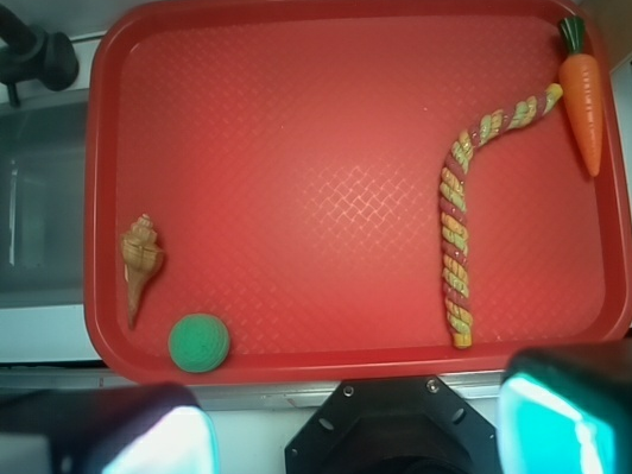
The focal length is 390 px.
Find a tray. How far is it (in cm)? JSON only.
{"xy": [358, 364], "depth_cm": 26.9}
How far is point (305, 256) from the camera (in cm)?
28.6
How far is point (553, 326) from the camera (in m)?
0.282
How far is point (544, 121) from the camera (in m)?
0.295
